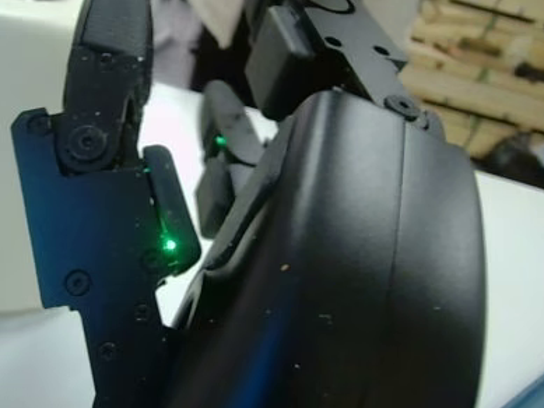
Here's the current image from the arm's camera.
How much distance separates the camera from point (x=530, y=109)? Tell me briefly. Answer: From the lens, point (x=530, y=109) is about 2828 mm away.
Estimate, in the real 3D scene, the distance from point (x=522, y=299) to point (x=540, y=213). Use a full sentence. Answer: Measured point to point, point (x=522, y=299) and point (x=540, y=213) are 240 mm apart.
Could you tell me how far apart point (x=438, y=210) and point (x=530, y=109) really are? Use a full sentence. Answer: Measured in 3D, the distance from point (x=438, y=210) to point (x=530, y=109) is 3181 mm.
What's the depth to point (x=438, y=210)? Tell me briefly. Answer: Measured from the camera, point (x=438, y=210) is 73 mm away.
Is point (x=522, y=299) nearer the camera than point (x=483, y=162) is? (Y/N) Answer: Y
is point (x=491, y=76) more distant from the lens than point (x=83, y=87)
(Y/N) Answer: Y
What's the distance to point (x=540, y=213) from the camera position? Use a full sentence. Answer: The distance from the camera to point (x=540, y=213) comes out to 623 mm.
